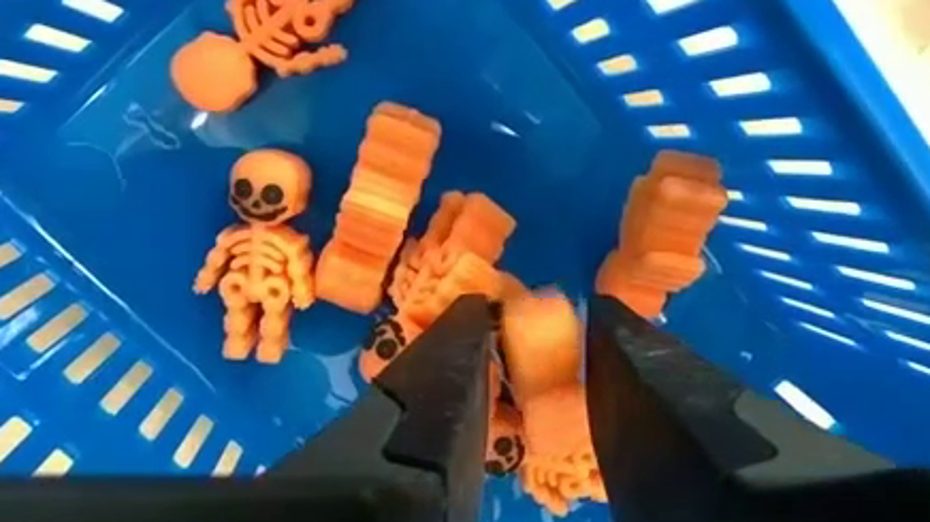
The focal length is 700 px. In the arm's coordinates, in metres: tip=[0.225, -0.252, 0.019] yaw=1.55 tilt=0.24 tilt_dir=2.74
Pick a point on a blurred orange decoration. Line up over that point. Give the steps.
Blurred orange decoration: at (547, 333)
Where the gripper would land: (549, 331)
Error right in the picture ≈ -0.001 m
Error up in the picture ≈ 0.000 m
Picture right, in the arm's axes = (cos(yaw), sin(yaw)) = (cos(1.55), sin(1.55)) = (0.021, 1.000)
Picture up, in the arm's axes = (-sin(yaw), cos(yaw)) = (-1.000, 0.021)
Move = error right × picture right + error up × picture up = -0.001 × (0.021, 1.000) + 0.000 × (-1.000, 0.021) = (0.000, -0.001) m
Goal = tip + move = (0.225, -0.252) + (0.000, -0.001) = (0.225, -0.253) m
Length of the move = √(0.000² + (-0.001)²) = 0.001 m
Lined up before the move (within 0.02 m)? 0.001 < 0.02, so yes
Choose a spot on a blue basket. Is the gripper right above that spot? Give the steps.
Blue basket: at (830, 94)
Where the gripper would land: (549, 331)
Error right in the picture ≈ 0.025 m
Error up in the picture ≈ 0.037 m
Picture right, in the arm's axes = (cos(yaw), sin(yaw)) = (cos(1.55), sin(1.55)) = (0.021, 1.000)
Picture up, in the arm's axes = (-sin(yaw), cos(yaw)) = (-1.000, 0.021)
Move = error right × picture right + error up × picture up = 0.025 × (0.021, 1.000) + 0.037 × (-1.000, 0.021) = (-0.036, 0.026) m
Goal = tip + move = (0.225, -0.252) + (-0.036, 0.026) = (0.189, -0.226) m
Length of the move = √((-0.036)² + 0.026²) = 0.044 m
Lined up (within 0.02 m)? 0.044 ≥ 0.02, so no
